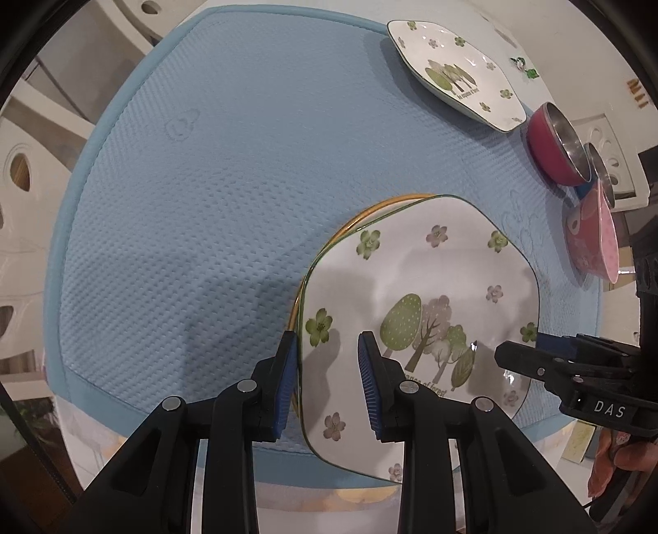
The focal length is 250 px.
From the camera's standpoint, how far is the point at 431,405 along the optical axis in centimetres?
6.6

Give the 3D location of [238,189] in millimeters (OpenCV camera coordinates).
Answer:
(-59, -58, 157)

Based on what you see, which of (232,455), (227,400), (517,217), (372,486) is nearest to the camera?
(232,455)

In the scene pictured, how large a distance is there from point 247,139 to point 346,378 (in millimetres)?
172

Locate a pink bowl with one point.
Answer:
(597, 246)

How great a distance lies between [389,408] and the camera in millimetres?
71

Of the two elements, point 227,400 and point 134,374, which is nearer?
point 227,400

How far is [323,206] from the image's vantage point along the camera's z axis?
0.166m

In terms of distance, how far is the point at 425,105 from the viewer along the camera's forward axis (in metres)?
0.192

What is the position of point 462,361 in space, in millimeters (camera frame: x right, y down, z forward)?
(94, 59, 149)

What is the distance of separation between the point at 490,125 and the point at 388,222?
163 millimetres

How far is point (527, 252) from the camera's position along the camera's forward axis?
199 millimetres

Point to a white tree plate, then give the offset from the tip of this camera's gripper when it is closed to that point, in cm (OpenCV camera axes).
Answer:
[427,295], offset (6.4, -2.2, 2.1)

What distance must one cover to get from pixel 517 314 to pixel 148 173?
297 mm

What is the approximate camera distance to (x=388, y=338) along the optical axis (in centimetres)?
14.1

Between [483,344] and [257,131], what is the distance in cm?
22.7

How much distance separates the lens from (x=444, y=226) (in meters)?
0.149

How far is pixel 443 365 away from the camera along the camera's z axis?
147 mm

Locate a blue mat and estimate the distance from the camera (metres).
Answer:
(230, 171), 0.157 metres

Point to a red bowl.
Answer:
(554, 148)

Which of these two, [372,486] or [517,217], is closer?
[372,486]
